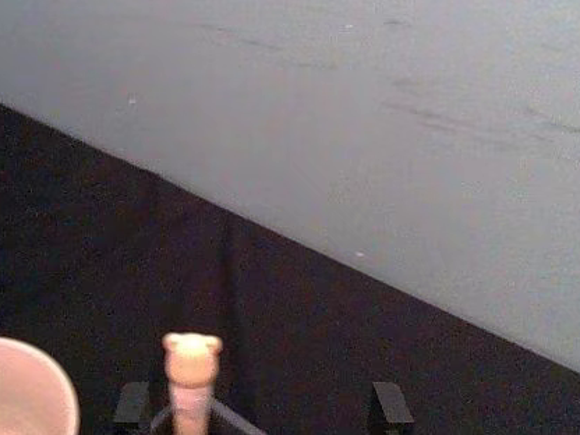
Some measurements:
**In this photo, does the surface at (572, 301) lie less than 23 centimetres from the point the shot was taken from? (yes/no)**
no

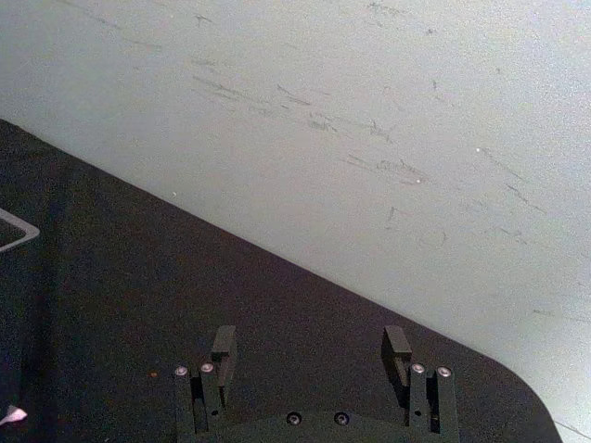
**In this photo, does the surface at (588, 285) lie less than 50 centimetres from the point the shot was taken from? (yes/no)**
yes

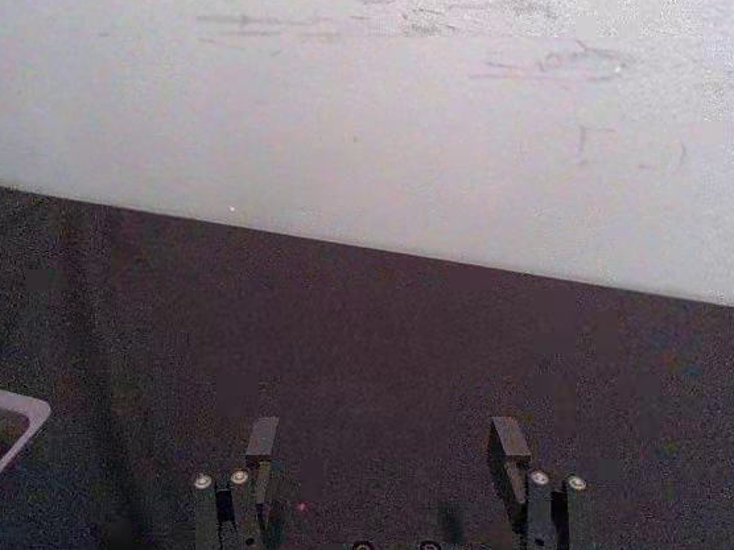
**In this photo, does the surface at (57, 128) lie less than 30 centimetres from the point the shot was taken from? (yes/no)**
no

